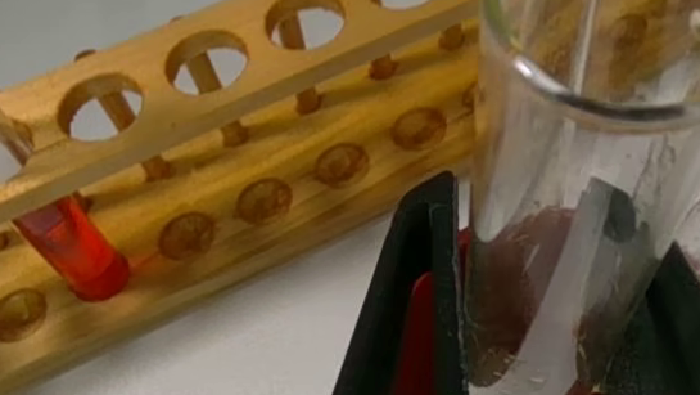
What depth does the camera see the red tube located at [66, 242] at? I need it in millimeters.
The depth is 254 mm.
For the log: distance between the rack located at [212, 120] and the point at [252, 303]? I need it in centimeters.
Roughly 8.6 cm.
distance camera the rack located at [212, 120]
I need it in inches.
Its depth is about 8.8 in.
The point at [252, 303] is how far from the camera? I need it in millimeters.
The point at [252, 303] sits about 287 mm away.
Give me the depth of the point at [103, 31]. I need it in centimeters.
The depth is 36.7 cm.
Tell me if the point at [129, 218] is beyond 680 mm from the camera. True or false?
False
